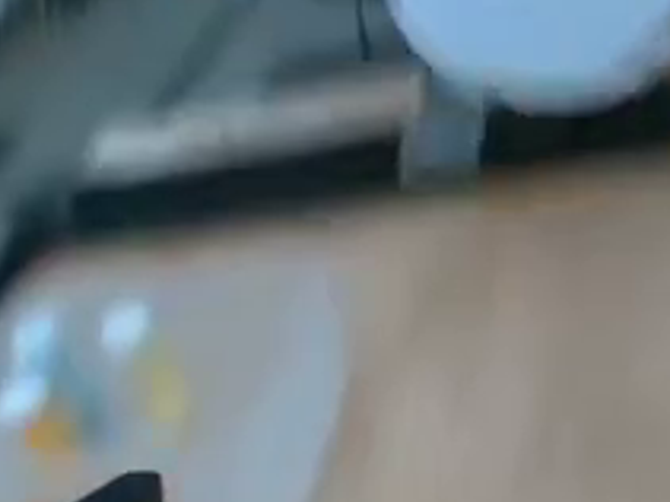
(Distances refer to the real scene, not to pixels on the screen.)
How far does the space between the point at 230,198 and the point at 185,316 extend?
0.105 m

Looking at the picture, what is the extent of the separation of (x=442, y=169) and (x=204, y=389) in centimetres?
19.6

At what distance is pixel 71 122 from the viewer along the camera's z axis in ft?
11.015

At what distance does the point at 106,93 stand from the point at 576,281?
3113 mm

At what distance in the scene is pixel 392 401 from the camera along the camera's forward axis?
0.482m

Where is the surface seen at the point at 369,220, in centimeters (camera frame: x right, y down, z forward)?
(2.1, -1.7, 62.5)

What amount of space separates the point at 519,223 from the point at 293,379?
154 mm

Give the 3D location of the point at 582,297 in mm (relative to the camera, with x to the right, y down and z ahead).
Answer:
(120, 23, 499)

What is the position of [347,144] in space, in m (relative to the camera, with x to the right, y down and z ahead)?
(0.008, -0.068, 0.685)

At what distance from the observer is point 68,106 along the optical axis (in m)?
3.480

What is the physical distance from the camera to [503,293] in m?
0.522

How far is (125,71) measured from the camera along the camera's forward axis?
3561mm

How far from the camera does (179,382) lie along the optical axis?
0.552m

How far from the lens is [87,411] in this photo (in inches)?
20.81

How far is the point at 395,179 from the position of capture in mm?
629

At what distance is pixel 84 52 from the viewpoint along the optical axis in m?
3.923
